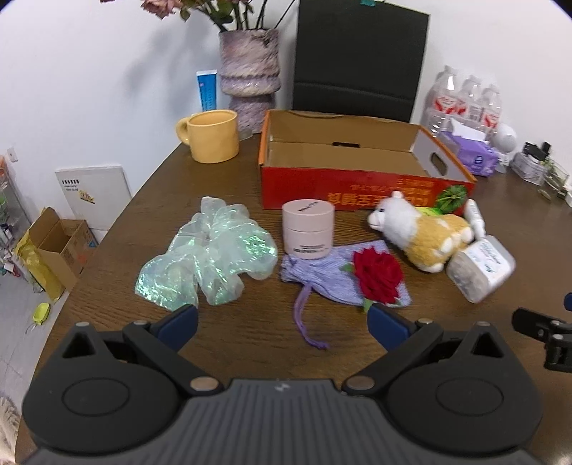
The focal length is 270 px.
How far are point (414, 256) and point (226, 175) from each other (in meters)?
0.32

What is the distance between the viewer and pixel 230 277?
244 mm

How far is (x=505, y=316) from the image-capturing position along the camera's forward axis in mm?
244

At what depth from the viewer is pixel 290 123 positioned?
0.50 metres

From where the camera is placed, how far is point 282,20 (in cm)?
45.8

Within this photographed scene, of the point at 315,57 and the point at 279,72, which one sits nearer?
the point at 315,57

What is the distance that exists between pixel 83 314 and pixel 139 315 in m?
0.08

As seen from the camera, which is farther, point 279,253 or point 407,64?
point 407,64

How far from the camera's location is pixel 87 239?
1020mm

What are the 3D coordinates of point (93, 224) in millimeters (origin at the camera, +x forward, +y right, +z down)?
(1014, -882, -76)

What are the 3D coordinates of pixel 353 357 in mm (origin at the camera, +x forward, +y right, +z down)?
(225, 65, 108)

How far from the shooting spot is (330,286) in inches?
10.25

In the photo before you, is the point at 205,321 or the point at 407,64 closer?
the point at 205,321

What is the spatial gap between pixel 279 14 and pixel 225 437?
688 millimetres

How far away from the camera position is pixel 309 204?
0.30 m

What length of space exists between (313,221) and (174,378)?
8.85 inches

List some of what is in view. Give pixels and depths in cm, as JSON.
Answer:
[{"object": "red fabric rose", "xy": [376, 275], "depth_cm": 24.0}, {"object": "pink cream jar", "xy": [308, 229], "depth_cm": 27.2}, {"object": "lilac drawstring pouch", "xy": [332, 275], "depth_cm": 26.2}, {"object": "iridescent scrunchie", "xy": [211, 258], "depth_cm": 24.3}]

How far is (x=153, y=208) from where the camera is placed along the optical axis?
14.79 inches
